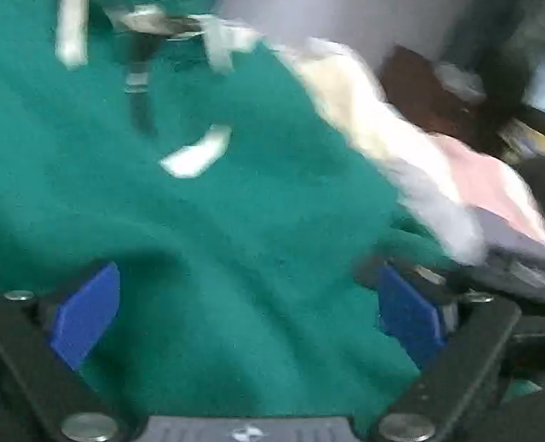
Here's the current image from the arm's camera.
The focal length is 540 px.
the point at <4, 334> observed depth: 0.08 m
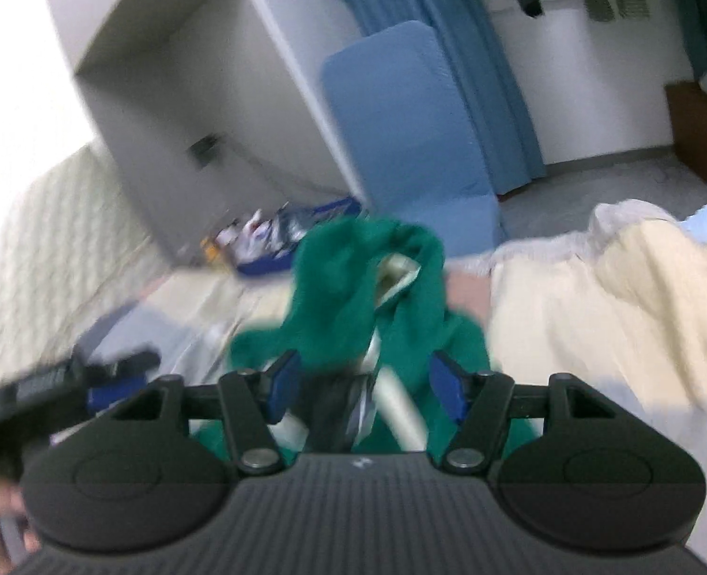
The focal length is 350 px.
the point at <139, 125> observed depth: 0.93 m
